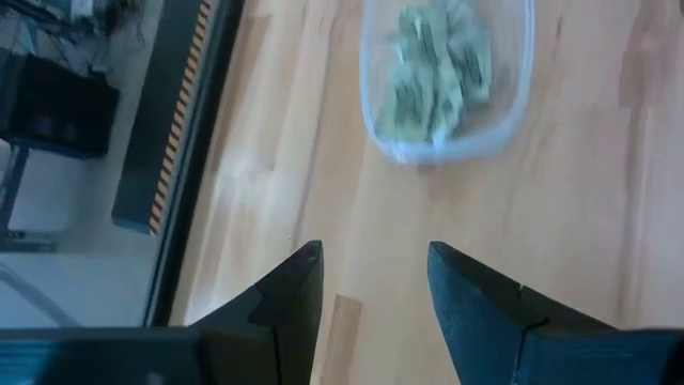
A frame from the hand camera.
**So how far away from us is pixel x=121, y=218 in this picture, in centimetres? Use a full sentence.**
Pixel x=121, y=218 appears at a camera distance of 195.2 cm.

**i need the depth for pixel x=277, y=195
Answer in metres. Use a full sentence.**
The depth of pixel x=277, y=195 is 0.302 m.

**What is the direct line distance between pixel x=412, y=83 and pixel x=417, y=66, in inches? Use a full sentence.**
A string stretched from pixel x=412, y=83 to pixel x=417, y=66 would measure 0.6 in.

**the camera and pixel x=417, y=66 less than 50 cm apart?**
Yep

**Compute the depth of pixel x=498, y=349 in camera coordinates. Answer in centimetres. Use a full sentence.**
The estimated depth of pixel x=498, y=349 from the camera is 6.6 cm.

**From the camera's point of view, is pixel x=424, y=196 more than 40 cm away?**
Nope

